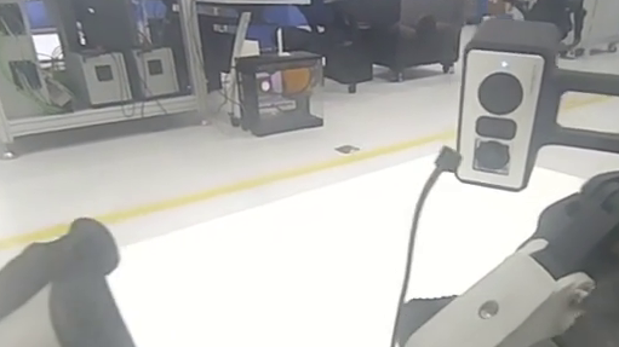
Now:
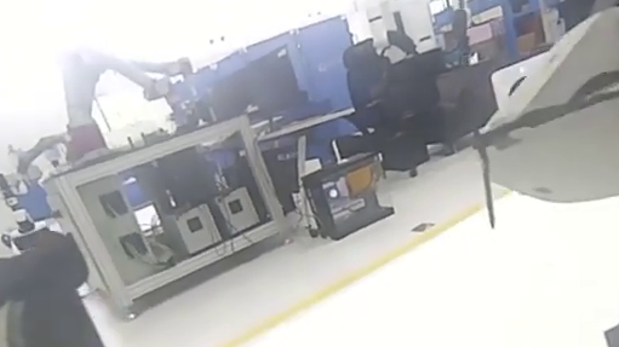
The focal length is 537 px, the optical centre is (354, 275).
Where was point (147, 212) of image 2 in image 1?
[48, 40]
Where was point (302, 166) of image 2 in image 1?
[239, 44]
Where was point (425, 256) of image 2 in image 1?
[350, 192]
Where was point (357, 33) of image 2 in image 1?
out of view
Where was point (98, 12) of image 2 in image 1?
out of view
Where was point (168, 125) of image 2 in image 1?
out of view
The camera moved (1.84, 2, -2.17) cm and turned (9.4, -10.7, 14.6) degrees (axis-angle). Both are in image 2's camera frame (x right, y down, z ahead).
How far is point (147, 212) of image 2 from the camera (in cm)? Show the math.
Match in image 1: (48, 40)
Lens distortion: small
Corrected for the turn = (48, 40) rotated by (-9.4, 10.7, -14.6) degrees = (147, 214)
Shift in y = 214 - 212 = 2 px, too small to triangulate
Depth ≈ 358.7 cm
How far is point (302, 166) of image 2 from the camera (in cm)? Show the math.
Match in image 1: (239, 44)
Lens distortion: small
Corrected for the turn = (239, 44) rotated by (-9.4, 10.7, -14.6) degrees = (304, 168)
Shift in x = 304 - 302 = 2 px, too small to triangulate
Depth ≈ 353.9 cm
